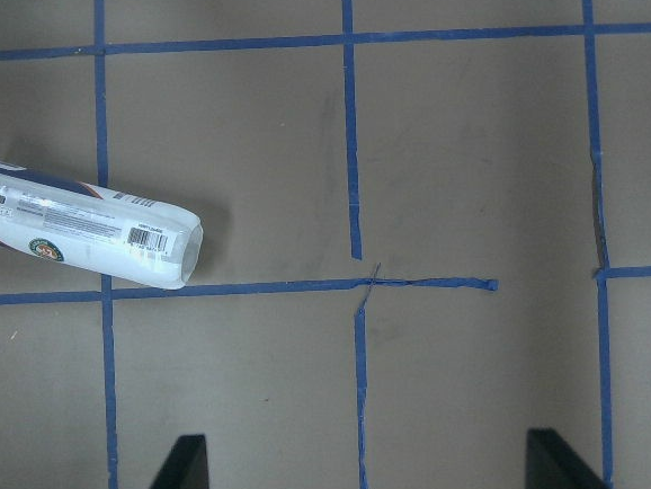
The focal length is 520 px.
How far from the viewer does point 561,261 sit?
512mm

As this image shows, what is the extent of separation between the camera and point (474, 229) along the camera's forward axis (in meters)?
0.512

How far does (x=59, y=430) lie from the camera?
1.655 feet

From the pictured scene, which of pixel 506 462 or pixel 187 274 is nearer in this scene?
pixel 187 274

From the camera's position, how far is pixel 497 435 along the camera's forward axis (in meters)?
0.508

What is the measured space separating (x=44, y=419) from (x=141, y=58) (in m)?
0.365

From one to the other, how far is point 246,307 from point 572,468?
41.1 centimetres

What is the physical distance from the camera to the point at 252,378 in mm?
507

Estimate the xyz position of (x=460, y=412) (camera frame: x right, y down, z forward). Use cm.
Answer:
(13.2, 16.5, 50.8)

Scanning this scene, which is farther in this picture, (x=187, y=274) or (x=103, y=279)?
(x=103, y=279)

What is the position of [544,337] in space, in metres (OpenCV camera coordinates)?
(0.214, 0.091, 0.510)

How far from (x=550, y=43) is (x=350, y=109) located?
0.206 metres

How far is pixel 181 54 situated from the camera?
512 millimetres

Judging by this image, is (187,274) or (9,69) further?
(9,69)

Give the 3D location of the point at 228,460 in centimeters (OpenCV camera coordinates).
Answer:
(-9.5, 21.1, 50.6)

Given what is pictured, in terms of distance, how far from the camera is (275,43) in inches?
20.20

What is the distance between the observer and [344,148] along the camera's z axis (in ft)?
1.680

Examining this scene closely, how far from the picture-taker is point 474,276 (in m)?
0.511

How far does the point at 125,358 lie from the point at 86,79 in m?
0.275

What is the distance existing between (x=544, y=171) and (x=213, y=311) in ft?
1.151

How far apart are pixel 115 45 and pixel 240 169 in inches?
6.75
